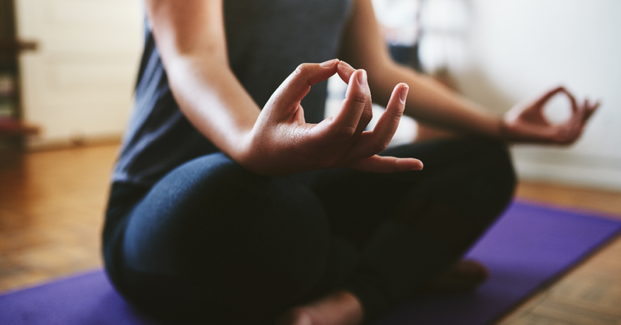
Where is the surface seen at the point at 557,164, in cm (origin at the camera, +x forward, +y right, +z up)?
(206, 107, -1)

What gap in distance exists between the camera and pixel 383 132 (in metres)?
0.28

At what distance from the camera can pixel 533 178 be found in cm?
211

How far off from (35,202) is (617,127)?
84.3 inches

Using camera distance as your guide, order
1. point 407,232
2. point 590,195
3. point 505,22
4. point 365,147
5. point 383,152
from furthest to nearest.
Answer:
point 505,22 → point 590,195 → point 407,232 → point 383,152 → point 365,147

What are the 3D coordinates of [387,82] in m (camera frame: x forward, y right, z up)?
(0.60, 0.10, 0.10)

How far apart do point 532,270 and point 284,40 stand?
66 centimetres

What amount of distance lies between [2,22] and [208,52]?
2.61 metres

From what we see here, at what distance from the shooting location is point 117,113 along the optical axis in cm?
311

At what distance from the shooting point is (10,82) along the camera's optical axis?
2486 mm

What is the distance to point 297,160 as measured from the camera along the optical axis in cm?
30

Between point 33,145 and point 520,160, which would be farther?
point 33,145

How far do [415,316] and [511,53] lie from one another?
1.78 metres

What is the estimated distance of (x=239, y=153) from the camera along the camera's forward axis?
346mm

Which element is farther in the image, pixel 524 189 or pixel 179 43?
pixel 524 189

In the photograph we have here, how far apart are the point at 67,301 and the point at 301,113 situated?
0.56 metres

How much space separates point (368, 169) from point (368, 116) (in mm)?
52

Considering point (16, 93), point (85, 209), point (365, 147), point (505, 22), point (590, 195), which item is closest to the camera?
point (365, 147)

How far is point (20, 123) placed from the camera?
244 cm

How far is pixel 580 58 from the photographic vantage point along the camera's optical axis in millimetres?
1943

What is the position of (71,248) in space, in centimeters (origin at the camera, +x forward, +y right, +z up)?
(102, -52, -19)

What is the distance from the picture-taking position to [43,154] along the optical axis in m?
2.51

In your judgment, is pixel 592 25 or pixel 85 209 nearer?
pixel 85 209
